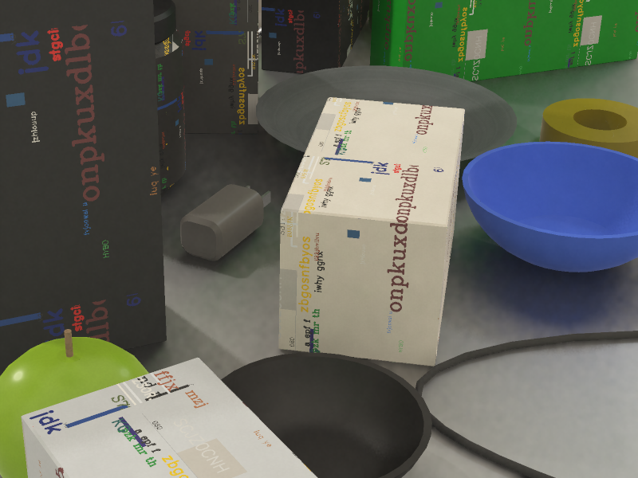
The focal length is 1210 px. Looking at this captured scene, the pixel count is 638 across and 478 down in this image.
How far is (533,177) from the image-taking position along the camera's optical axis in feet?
2.153

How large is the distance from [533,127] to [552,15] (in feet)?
0.359

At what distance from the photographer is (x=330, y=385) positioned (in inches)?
19.24

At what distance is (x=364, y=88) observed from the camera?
2.559 feet

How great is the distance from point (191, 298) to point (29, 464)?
0.205 metres

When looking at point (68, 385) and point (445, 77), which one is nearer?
point (68, 385)

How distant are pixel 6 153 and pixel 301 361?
0.142 meters

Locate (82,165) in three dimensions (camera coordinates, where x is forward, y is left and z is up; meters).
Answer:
(0.484, 0.094, 0.029)

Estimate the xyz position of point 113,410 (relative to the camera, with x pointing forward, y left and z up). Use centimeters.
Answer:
(37.2, 6.3, -5.3)

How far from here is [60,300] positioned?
1.667 feet

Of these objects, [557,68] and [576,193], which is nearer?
[576,193]

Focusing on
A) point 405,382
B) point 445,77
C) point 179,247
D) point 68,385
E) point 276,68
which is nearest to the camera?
point 68,385

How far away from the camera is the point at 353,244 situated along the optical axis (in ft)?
1.659

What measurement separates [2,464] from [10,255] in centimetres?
10.0

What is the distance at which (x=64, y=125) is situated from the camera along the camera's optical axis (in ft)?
1.553

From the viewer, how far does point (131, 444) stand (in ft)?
1.173

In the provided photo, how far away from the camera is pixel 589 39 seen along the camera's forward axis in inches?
33.64
